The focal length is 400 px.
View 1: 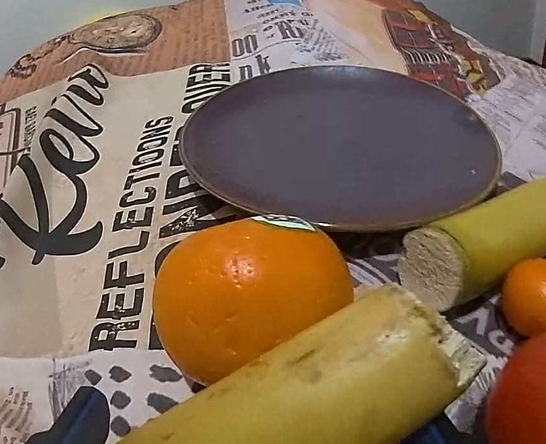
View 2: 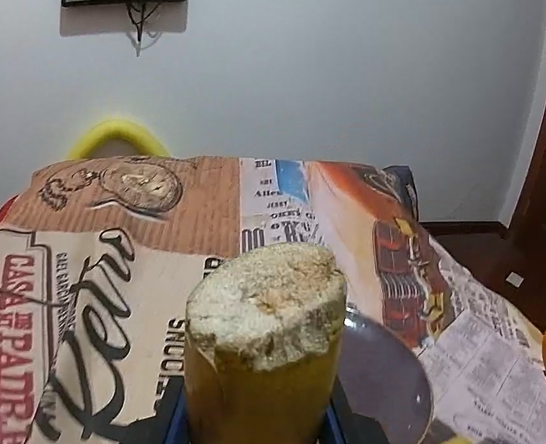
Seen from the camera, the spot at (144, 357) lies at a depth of 31.9 centimetres.
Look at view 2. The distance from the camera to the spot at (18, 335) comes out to 29.6 centimetres.
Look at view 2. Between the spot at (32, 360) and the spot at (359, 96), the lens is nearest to the spot at (32, 360).
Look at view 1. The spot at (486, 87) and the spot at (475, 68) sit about 4.6 centimetres from each other.
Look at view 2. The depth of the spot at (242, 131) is 142.5 centimetres.
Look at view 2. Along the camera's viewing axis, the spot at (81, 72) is 112.6 centimetres out.
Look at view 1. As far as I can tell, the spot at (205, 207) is 21.1 centimetres from the camera.
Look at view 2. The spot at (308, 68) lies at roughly 139.3 centimetres from the camera.
